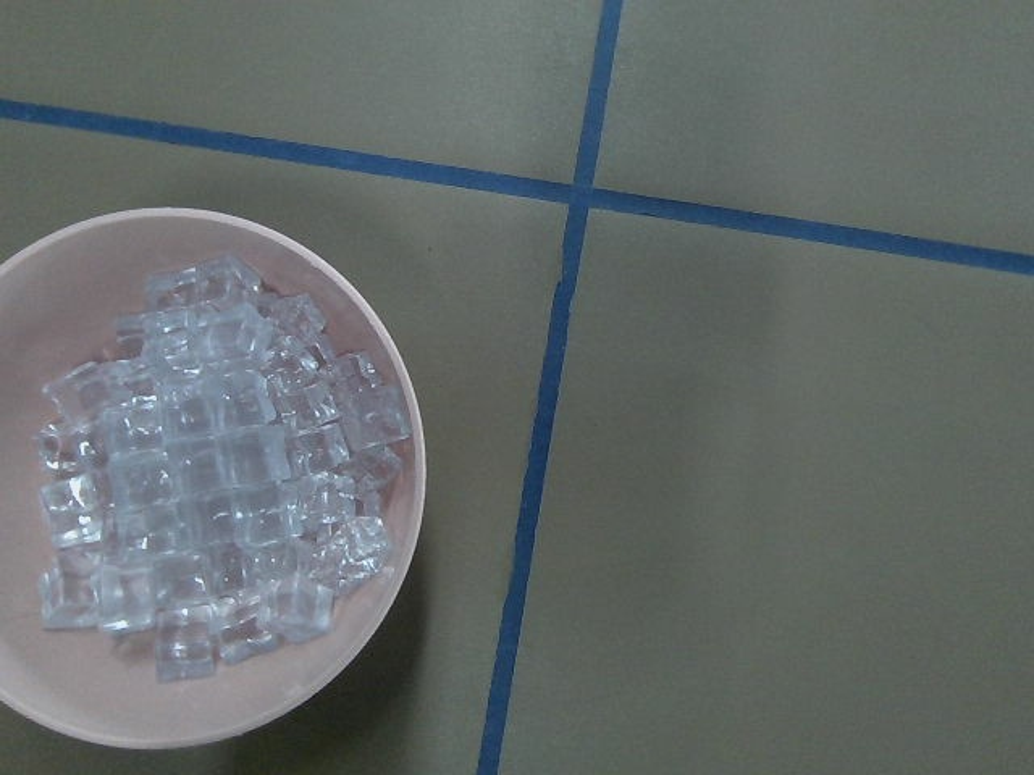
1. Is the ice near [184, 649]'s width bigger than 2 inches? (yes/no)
No.
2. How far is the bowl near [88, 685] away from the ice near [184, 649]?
Approx. 1.5 inches.
